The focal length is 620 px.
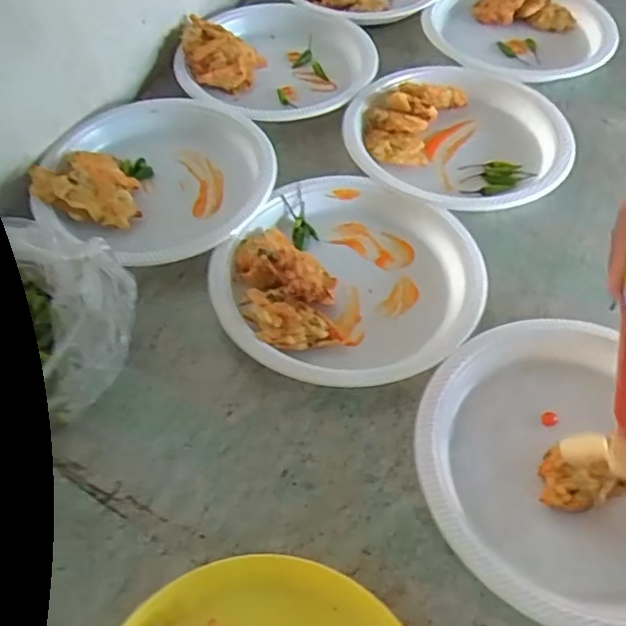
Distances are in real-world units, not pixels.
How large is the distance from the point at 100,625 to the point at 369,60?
0.614 meters

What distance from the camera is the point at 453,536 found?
1.179 feet

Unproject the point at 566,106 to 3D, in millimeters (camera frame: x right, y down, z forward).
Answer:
(264, -216, 645)

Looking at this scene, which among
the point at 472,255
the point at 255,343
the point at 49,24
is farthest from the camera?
the point at 49,24

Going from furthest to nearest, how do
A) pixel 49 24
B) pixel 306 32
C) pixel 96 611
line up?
pixel 306 32 → pixel 49 24 → pixel 96 611

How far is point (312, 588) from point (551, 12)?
2.315 feet

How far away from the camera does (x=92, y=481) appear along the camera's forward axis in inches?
15.82

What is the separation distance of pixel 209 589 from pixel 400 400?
0.577ft

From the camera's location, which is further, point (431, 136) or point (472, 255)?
point (431, 136)

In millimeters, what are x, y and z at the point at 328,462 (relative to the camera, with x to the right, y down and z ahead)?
(10, 98, 406)

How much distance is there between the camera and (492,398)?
1.414ft

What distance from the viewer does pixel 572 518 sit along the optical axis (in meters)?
0.383

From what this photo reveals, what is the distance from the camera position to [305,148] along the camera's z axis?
2.048ft

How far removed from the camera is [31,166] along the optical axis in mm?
551

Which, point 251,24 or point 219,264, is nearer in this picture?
point 219,264

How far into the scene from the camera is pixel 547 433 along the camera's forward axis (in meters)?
0.421

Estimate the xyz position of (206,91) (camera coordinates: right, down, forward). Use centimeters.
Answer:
(-11.2, -23.4, 65.3)

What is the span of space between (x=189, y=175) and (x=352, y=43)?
11.25 inches

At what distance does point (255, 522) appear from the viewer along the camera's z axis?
38.1 centimetres

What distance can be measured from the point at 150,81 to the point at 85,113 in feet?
0.327

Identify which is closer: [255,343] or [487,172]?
[255,343]

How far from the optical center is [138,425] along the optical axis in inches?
16.72

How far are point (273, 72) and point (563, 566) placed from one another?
1.855 ft
